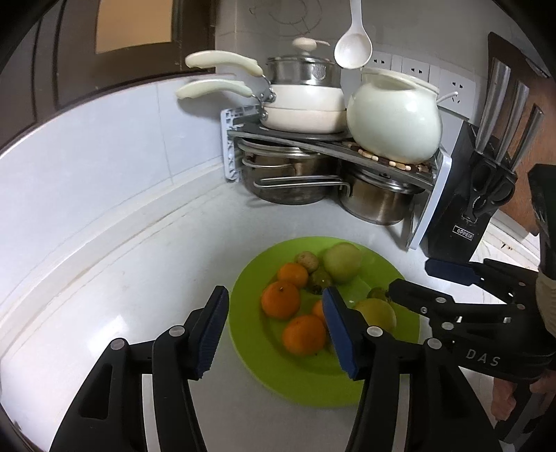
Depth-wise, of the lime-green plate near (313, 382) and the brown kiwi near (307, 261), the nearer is the lime-green plate.
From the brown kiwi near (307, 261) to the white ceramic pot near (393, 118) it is 21.7cm.
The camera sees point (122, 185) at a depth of 28.6cm.
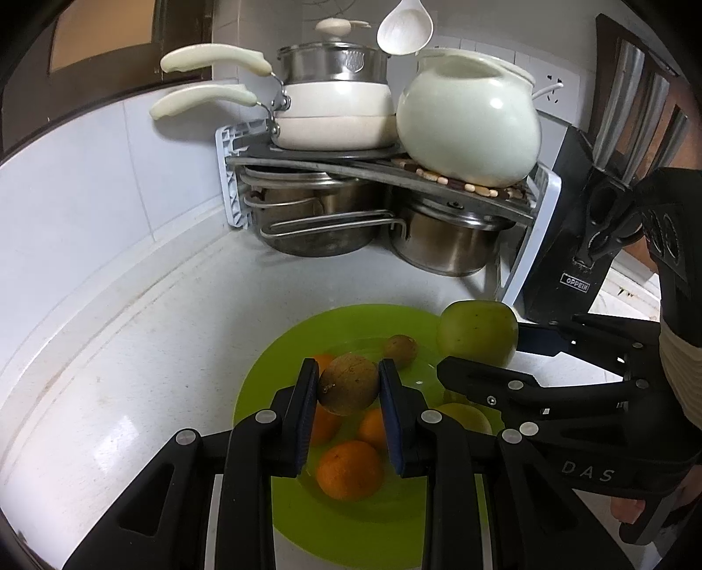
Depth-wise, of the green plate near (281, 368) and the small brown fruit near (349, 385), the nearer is the small brown fruit.
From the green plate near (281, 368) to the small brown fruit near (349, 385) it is 11.8cm.
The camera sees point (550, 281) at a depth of 23.9cm.
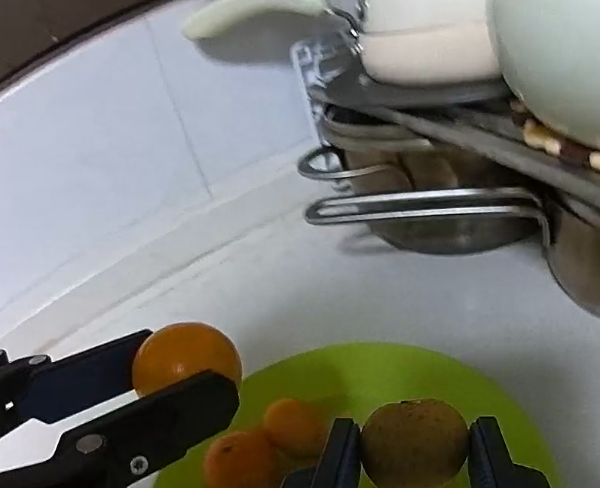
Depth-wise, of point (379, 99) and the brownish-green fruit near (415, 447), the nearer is the brownish-green fruit near (415, 447).
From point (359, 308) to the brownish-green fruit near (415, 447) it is 24.3cm.
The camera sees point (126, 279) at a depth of 46.4cm.
